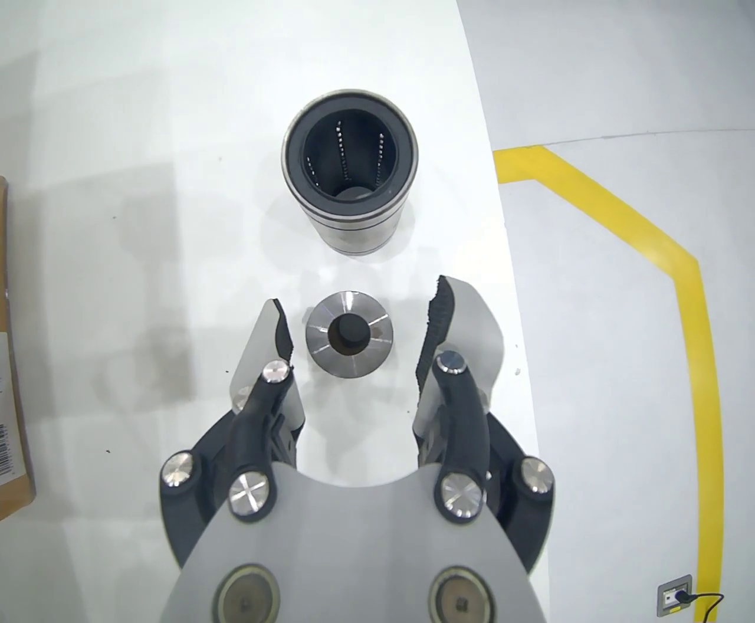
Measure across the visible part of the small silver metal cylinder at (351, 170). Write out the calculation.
True span ≈ 4.9 cm
Endpoints: (282, 146), (408, 191)
Apparent span = √((408 − 282)² + (191 − 146)²) = 134 px
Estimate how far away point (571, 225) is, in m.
0.745
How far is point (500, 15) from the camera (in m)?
0.810
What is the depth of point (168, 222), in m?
0.173
